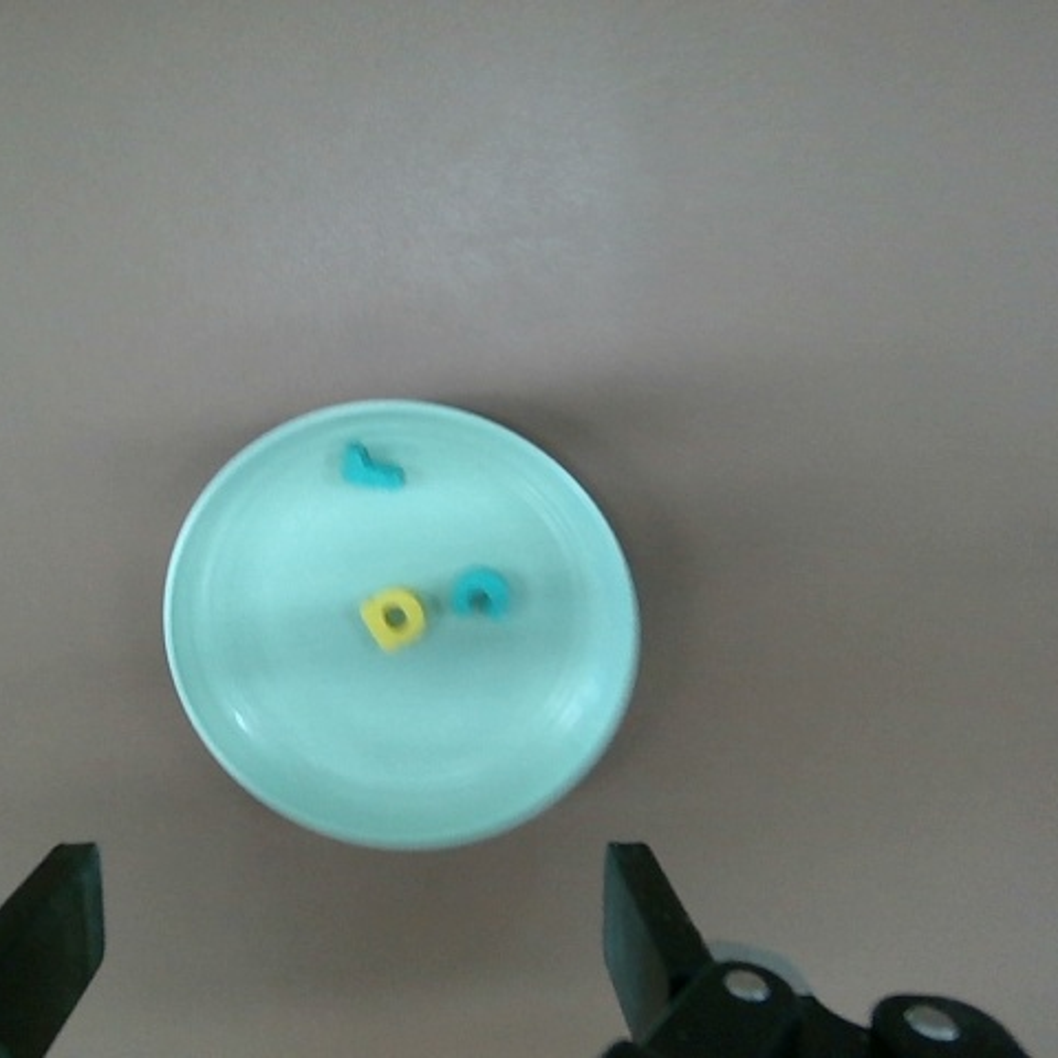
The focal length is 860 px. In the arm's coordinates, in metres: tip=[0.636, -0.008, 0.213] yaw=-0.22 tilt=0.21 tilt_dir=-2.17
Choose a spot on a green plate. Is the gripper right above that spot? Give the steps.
Green plate: pixel (435, 743)
Spot straight below the gripper: (424, 546)
Gap right in the picture ≈ 0.004 m
Gap up in the picture ≈ -0.092 m
Picture right, in the arm's axes = (cos(yaw), sin(yaw)) = (cos(-0.22), sin(-0.22)) = (0.976, -0.218)
Picture up, in the arm's axes = (-sin(yaw), cos(yaw)) = (0.218, 0.976)
Move = gap right × picture right + gap up × picture up = 0.004 × (0.976, -0.218) + (-0.092) × (0.218, 0.976) = (-0.016, -0.091) m
Target = tip + move = (0.636, -0.008) + (-0.016, -0.091) = (0.620, -0.099) m
Distance to move = √((-0.016)² + (-0.091)²) = 0.092 m
Lined up (within 0.02 m)? 0.092 ≥ 0.02, so no
